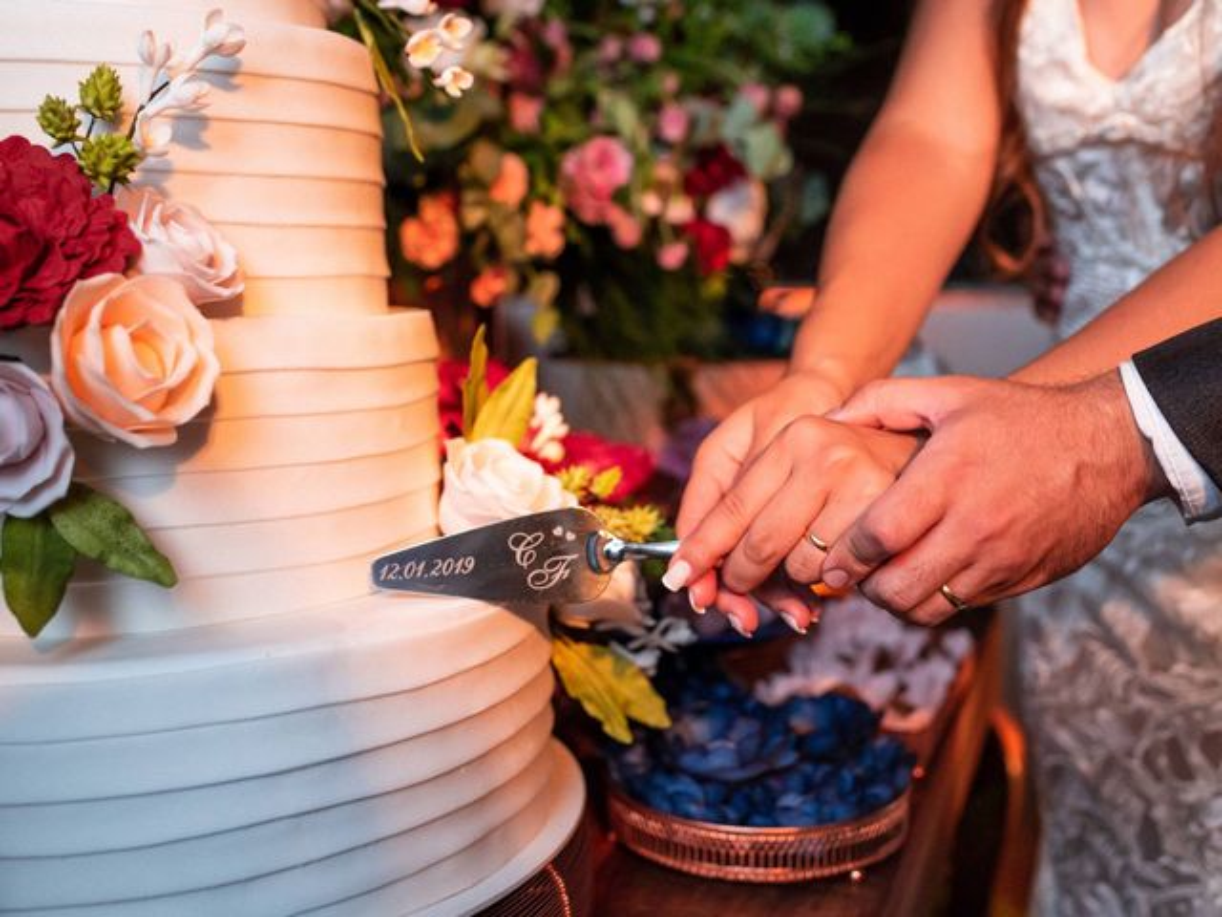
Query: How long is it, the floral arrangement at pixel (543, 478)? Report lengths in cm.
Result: 25.9
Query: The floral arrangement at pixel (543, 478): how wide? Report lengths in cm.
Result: 13.1
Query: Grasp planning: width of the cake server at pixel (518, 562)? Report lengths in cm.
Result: 4.4
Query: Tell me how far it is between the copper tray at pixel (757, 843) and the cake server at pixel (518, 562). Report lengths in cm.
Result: 27.3
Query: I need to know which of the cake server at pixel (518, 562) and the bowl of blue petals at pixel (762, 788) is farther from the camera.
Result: bowl of blue petals
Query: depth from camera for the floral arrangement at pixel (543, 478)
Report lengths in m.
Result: 1.259
